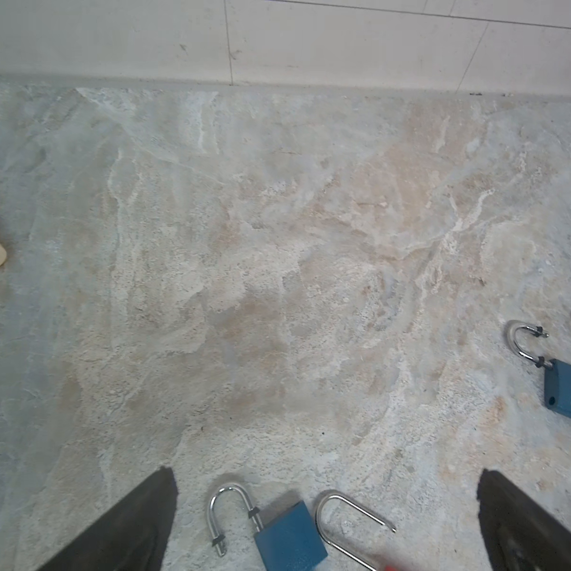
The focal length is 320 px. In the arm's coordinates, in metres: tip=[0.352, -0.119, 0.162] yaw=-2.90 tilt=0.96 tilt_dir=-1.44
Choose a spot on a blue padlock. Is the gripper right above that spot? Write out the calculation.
Blue padlock: pixel (289, 539)
Going straight down, the gripper lands at: (287, 487)
Error right in the picture ≈ 0.001 m
Error up in the picture ≈ -0.028 m
Picture right, in the arm's axes = (cos(yaw), sin(yaw)) = (cos(-2.90), sin(-2.90)) = (-0.971, -0.239)
Picture up, in the arm's axes = (-sin(yaw), cos(yaw)) = (0.239, -0.971)
Move = error right × picture right + error up × picture up = 0.001 × (-0.971, -0.239) + (-0.028) × (0.239, -0.971) = (-0.008, 0.027) m
New position = tip + move = (0.352, -0.119) + (-0.008, 0.027) = (0.344, -0.092) m
Length of the move = √((-0.008)² + 0.027²) = 0.028 m
Lined up (within 0.02 m)? 0.028 ≥ 0.02, so no
